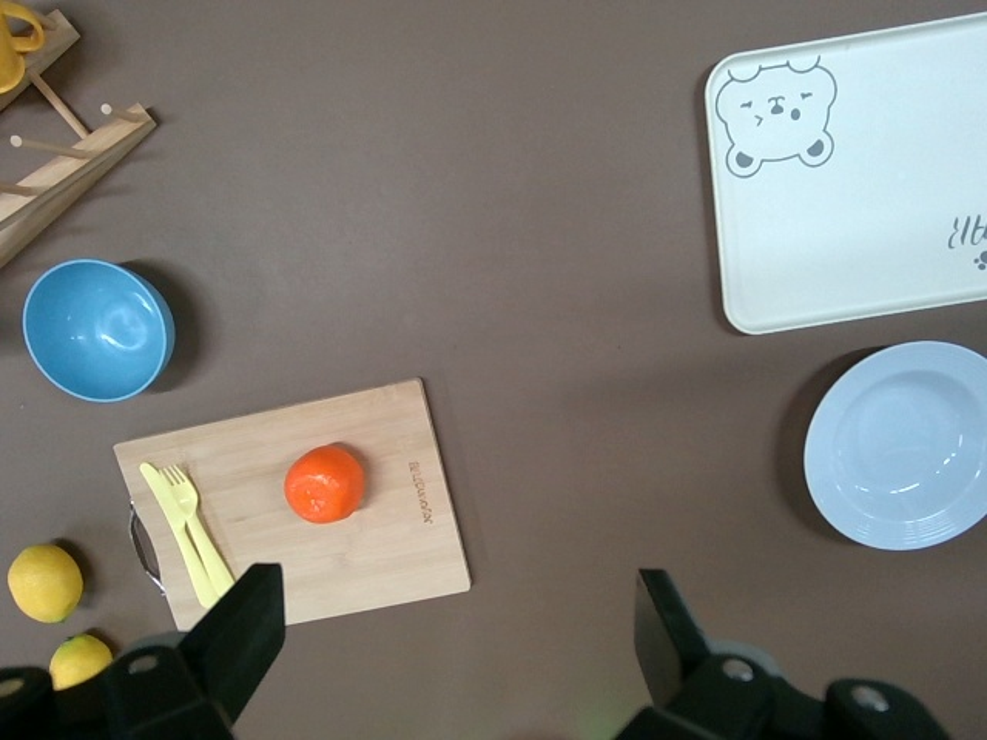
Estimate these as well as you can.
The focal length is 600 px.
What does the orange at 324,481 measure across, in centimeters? 7.3 centimeters.
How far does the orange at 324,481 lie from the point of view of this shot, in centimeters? 56.1 centimeters.
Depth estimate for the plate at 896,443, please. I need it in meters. 0.623 meters.
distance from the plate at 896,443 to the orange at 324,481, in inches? 23.1 inches.
